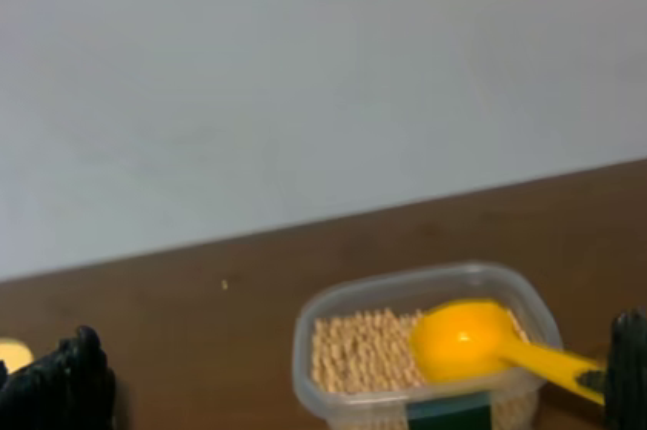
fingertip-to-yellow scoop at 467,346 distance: 8.8 in
